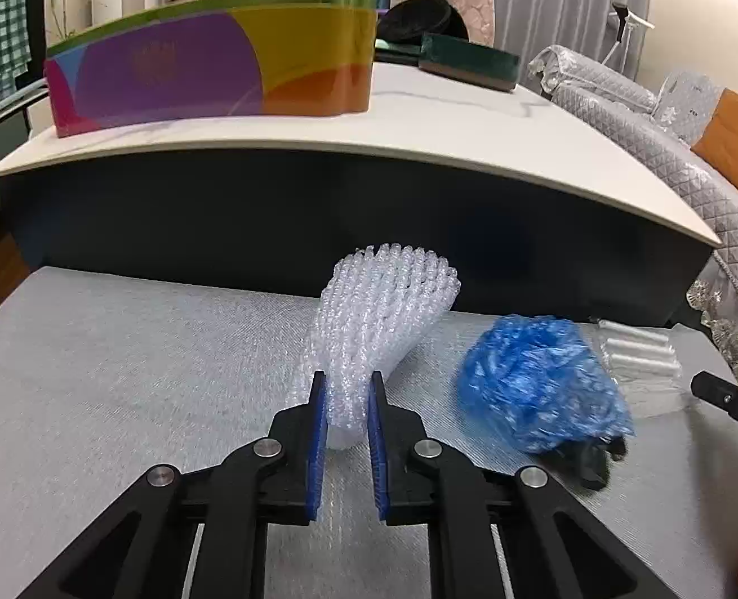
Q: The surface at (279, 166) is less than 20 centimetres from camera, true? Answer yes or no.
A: Yes
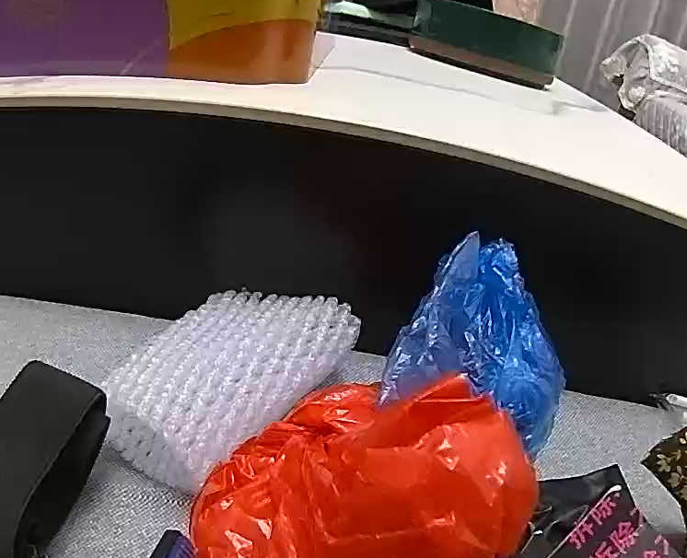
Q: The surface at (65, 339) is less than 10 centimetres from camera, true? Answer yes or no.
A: No
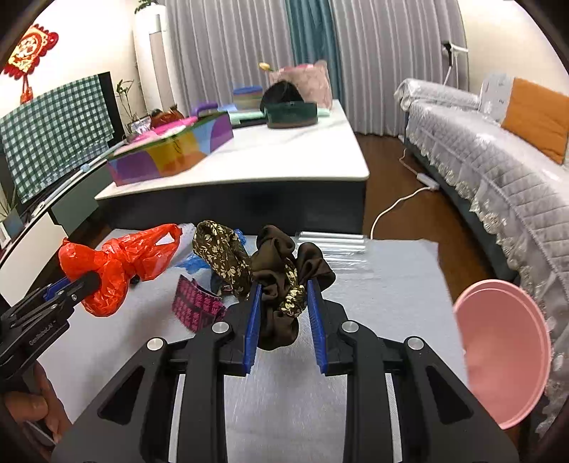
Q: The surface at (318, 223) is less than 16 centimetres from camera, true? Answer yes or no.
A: No
